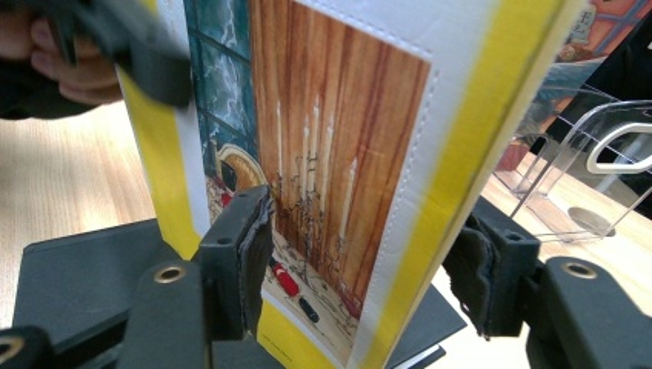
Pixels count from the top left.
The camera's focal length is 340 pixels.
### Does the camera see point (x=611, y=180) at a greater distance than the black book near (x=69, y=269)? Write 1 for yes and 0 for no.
1

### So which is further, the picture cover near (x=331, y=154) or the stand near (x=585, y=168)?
stand

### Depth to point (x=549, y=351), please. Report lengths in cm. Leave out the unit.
6.4

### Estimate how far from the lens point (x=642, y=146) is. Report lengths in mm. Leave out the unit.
243

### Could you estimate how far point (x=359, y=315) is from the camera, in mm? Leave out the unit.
108

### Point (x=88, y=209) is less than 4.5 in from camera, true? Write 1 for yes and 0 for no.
0

